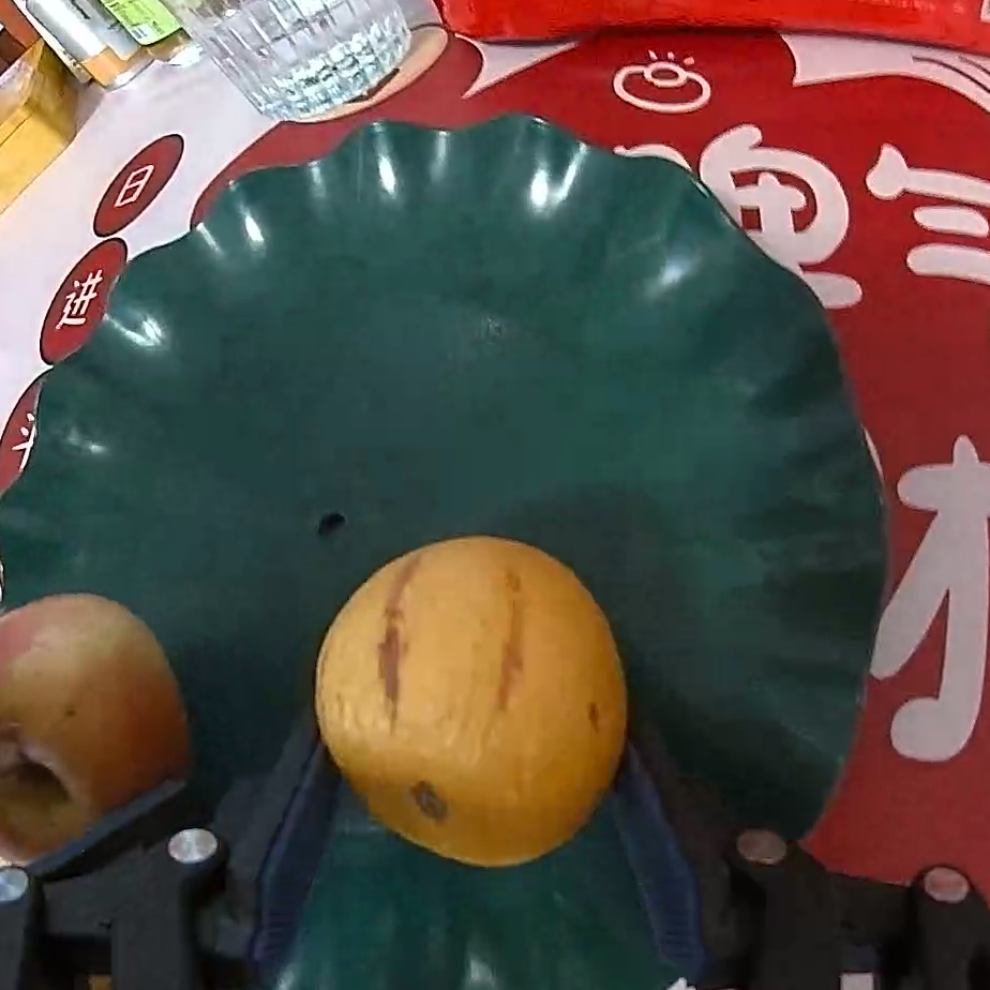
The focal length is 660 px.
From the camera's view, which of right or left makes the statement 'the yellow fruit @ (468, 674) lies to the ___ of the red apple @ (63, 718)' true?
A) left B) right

B) right

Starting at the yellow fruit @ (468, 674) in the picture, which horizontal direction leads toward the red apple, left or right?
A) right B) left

B) left

